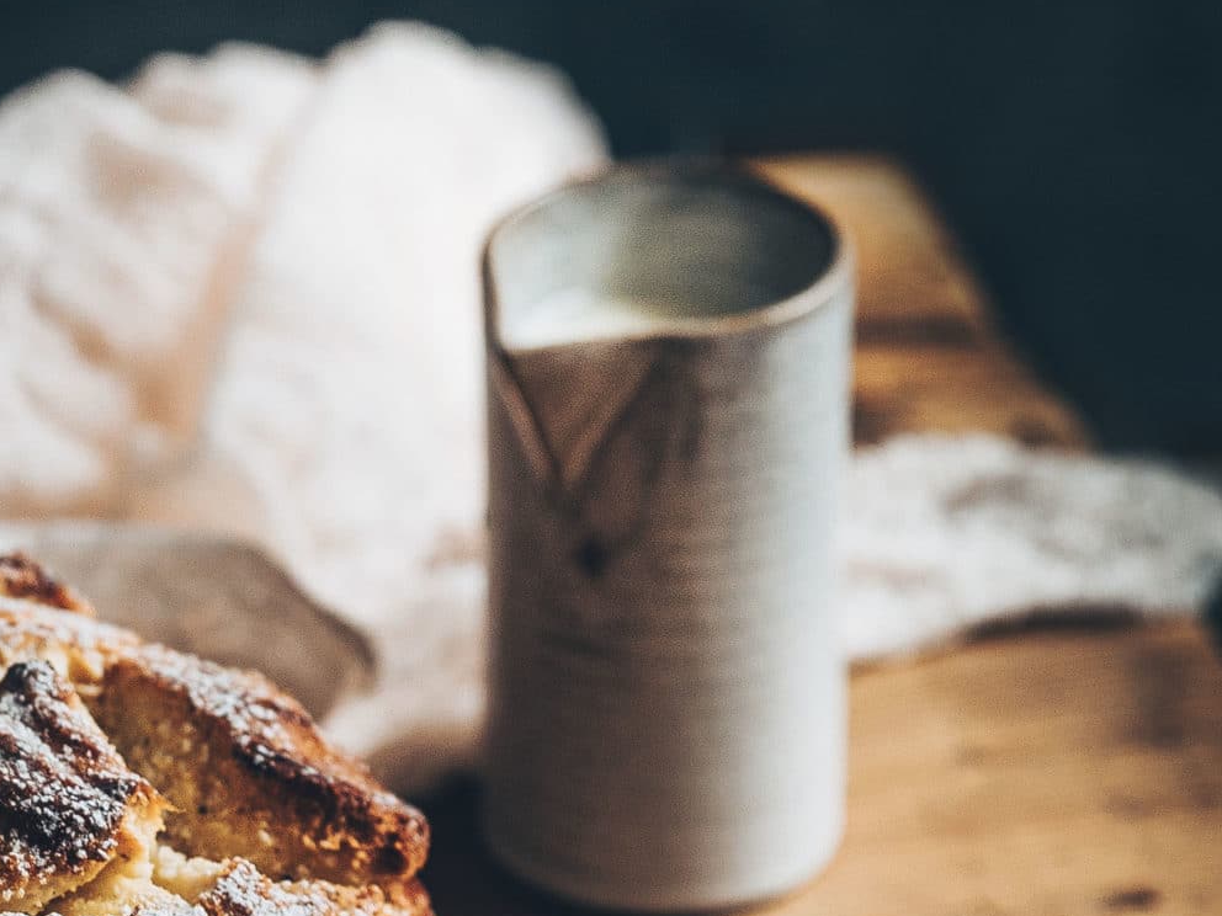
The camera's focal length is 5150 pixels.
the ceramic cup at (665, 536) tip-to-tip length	13.6 centimeters
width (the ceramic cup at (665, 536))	6.2 centimeters
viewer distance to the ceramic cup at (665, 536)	91.6 centimeters
